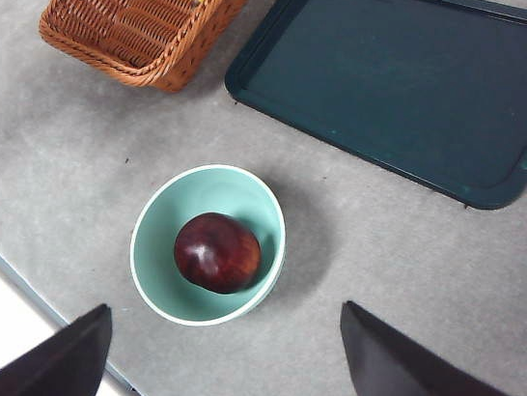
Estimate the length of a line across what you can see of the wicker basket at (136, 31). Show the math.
Real span ≈ 18.4 cm
Opposite edges: (41, 36), (218, 36)
Apparent span = 218 - 41 = 177 px
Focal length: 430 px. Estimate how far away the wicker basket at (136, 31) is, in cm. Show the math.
Depth = focal length * real span / apparent span = 430 * 18.4 / 177 = 44.7 cm
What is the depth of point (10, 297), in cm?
42.8
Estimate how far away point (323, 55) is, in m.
0.395
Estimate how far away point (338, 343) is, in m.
0.309
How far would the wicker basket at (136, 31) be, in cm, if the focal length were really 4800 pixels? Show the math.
Depth = focal length * real span / apparent span = 4800 * 18.4 / 177 = 499.0 cm
